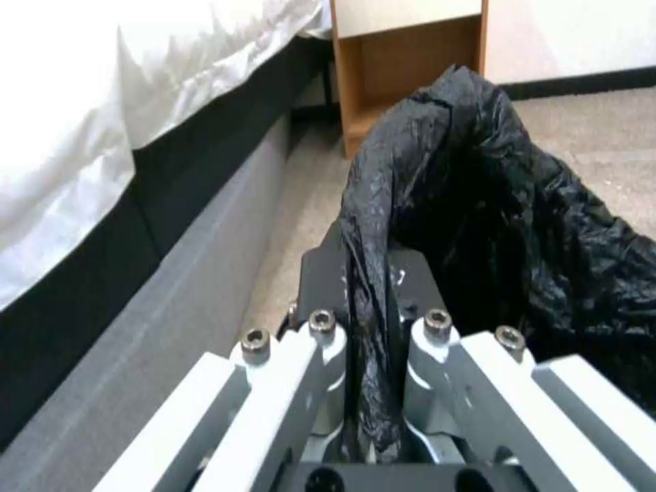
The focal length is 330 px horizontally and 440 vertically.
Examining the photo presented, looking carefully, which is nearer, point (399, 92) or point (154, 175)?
point (154, 175)

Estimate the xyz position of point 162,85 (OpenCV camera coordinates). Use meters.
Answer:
(-0.196, -0.143, 0.393)

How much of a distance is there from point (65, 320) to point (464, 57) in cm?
115.7

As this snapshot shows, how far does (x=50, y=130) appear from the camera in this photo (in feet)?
0.883

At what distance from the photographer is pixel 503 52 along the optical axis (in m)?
1.116

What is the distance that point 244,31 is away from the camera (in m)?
0.567

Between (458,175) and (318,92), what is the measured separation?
1251 mm

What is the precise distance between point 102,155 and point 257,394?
0.329m

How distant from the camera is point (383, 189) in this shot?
0.433 feet

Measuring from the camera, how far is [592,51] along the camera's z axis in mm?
1046

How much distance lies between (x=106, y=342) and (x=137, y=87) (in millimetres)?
223

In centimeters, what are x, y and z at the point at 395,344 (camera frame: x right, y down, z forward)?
(2.0, 2.2, 10.0)

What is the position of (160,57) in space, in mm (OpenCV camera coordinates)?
(-191, -162, 381)

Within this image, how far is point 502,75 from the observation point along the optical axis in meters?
1.146

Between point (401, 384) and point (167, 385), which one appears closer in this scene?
point (401, 384)

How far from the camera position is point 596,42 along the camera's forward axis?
1.035 metres

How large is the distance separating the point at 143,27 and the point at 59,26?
0.091 metres

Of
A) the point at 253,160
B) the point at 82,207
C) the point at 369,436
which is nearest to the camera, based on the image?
the point at 369,436

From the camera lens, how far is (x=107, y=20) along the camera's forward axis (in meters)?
0.309

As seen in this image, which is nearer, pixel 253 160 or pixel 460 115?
pixel 460 115

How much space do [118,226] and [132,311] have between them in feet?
0.272

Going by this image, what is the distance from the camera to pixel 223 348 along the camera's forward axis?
0.570 meters

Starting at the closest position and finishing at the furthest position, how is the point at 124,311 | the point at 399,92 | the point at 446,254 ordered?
the point at 446,254 → the point at 124,311 → the point at 399,92
